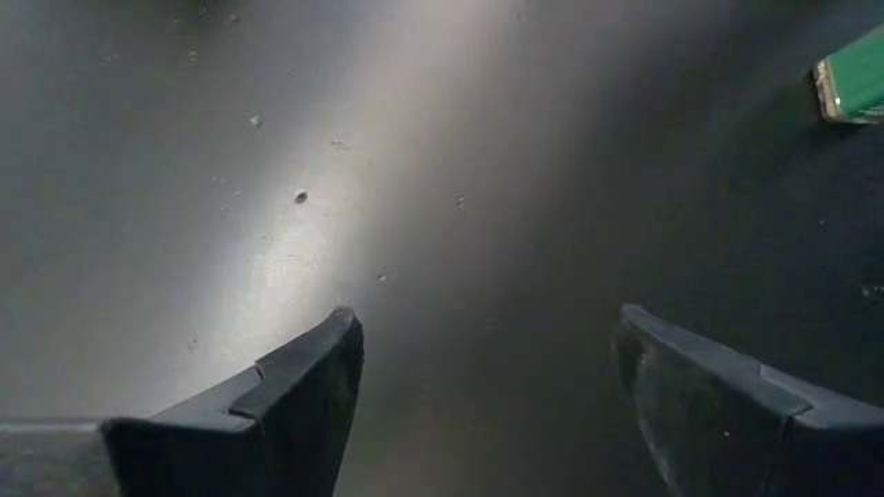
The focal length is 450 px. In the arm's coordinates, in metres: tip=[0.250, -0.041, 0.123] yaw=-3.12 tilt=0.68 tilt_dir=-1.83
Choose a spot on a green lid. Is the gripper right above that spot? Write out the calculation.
Green lid: at (857, 80)
Going straight down, the gripper lands at: (418, 359)
Error right in the picture ≈ 0.256 m
Error up in the picture ≈ 0.164 m
Picture right, in the arm's axes = (cos(yaw), sin(yaw)) = (cos(-3.12), sin(-3.12)) = (-1.000, -0.022)
Picture up, in the arm's axes = (-sin(yaw), cos(yaw)) = (0.022, -1.000)
Move = error right × picture right + error up × picture up = 0.256 × (-1.000, -0.022) + 0.164 × (0.022, -1.000) = (-0.252, -0.170) m
New position = tip + move = (0.250, -0.041) + (-0.252, -0.170) = (-0.002, -0.211) m
Length of the move = √((-0.252)² + (-0.170)²) = 0.304 m
Lined up (within 0.02 m)? 0.304 ≥ 0.02, so no
